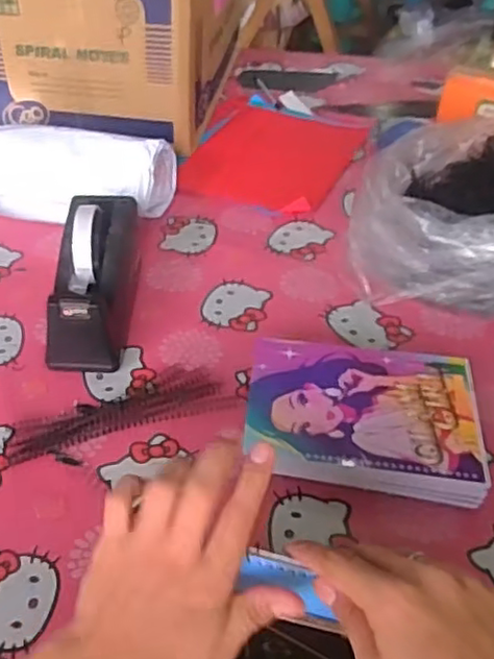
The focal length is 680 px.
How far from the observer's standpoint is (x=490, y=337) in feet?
2.504

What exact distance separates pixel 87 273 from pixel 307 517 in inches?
12.90

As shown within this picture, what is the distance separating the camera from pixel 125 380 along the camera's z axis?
2.253ft

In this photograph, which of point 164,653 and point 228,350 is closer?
point 164,653

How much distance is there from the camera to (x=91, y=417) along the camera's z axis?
64.6 centimetres

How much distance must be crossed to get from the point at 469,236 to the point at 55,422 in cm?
45.6

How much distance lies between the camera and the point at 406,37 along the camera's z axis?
2.414 metres

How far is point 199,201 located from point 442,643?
0.715 metres

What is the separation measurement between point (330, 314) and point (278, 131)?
0.434 meters

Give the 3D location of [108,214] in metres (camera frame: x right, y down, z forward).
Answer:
(-0.157, -0.128, 0.756)

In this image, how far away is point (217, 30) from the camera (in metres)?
1.076

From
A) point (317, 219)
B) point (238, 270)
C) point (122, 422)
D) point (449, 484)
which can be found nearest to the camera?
point (449, 484)

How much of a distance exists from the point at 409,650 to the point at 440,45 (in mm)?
2375

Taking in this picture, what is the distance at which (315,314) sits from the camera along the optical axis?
2.563 feet

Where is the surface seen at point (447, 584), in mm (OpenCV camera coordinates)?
(97, 126, 341)

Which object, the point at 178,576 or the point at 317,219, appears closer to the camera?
the point at 178,576

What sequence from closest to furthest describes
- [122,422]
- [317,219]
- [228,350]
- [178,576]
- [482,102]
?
1. [178,576]
2. [122,422]
3. [228,350]
4. [317,219]
5. [482,102]

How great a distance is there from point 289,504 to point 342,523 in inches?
1.85

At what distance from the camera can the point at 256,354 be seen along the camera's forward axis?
26.61 inches

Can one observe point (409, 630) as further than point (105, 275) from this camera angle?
No

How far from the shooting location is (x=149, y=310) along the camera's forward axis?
30.46 inches

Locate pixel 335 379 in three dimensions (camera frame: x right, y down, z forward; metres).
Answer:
(0.080, 0.048, 0.649)

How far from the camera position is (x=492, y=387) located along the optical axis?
715 mm
